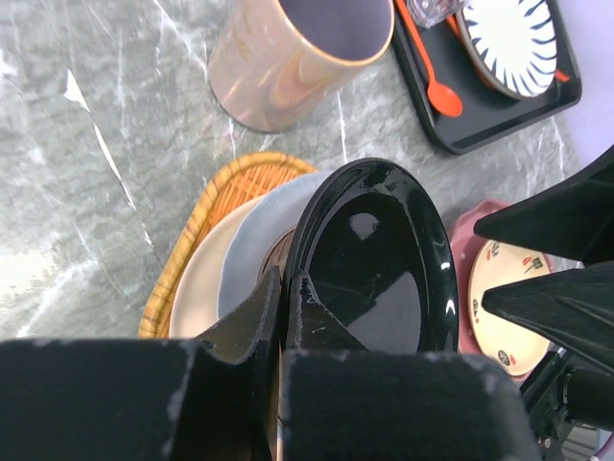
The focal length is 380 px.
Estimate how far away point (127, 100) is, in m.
0.257
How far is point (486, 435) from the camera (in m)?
0.029
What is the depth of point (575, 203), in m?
0.247
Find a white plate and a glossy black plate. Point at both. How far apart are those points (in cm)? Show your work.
White plate: at (278, 213), depth ≈ 23.6 cm
Glossy black plate: at (371, 245), depth ≈ 19.5 cm
Gap in the image plane ≈ 5.4 cm
Depth gap = 23.6 - 19.5 = 4.1 cm
Straight-line distance = √(gap in the image plane² + depth gap²) = √(5.4² + 4.1²) = 6.8 cm
